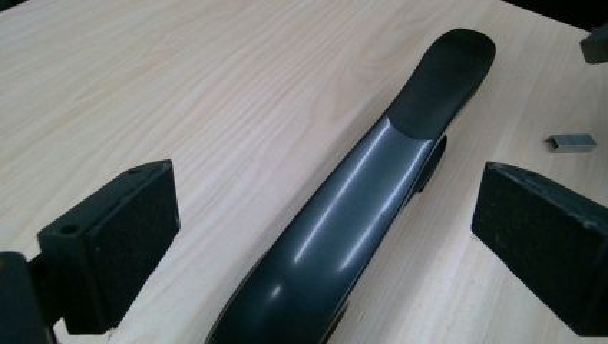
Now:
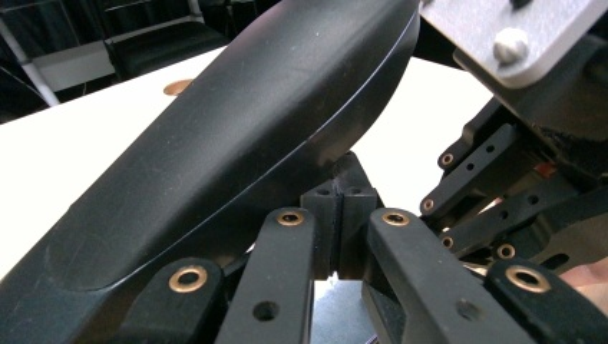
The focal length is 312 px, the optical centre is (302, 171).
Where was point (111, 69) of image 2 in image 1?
out of view
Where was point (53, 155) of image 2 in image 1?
[59, 69]
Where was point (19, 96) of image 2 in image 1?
out of view
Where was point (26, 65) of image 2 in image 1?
out of view
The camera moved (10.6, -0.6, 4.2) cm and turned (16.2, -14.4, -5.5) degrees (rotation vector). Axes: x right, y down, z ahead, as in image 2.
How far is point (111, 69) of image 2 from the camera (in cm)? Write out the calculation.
Match in image 1: out of view, so can't triangulate
Depth by eye ≈ 142.0 cm
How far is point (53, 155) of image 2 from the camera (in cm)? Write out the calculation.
Match in image 1: (59, 69)
Lens distortion: small
Without the rotation = (59, 69) rotated by (-16.2, 14.4, 5.5) degrees = (180, 153)
Shift in x = 180 − 53 = 127 px
Pixels from centre = 180 − 302 = -122 px
Depth = (focal length × move right − pixels from centre × move ahead) / shift = (312 × 10.6 − (-122) × 4.2) / 127 = (3307.2 − (-512.4)) / 127 = 3819.6 / 127 = 30.1 cm
